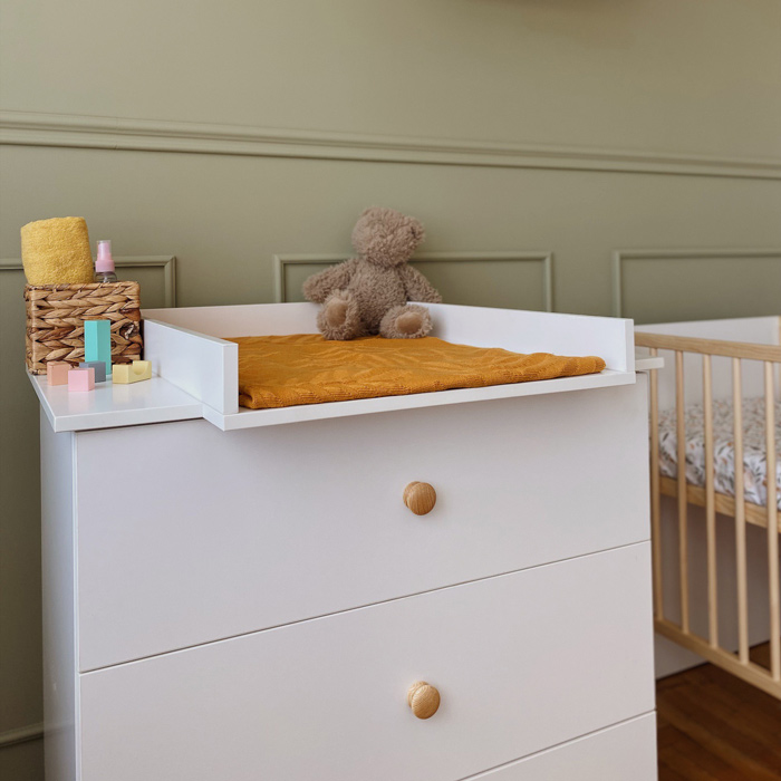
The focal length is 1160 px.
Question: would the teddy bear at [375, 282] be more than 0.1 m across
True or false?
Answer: true

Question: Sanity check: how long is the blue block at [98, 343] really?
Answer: 0.08 m

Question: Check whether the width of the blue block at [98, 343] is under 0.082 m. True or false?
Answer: true

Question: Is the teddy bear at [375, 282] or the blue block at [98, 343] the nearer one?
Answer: the blue block

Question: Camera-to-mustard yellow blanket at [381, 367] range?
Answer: 1.55 m

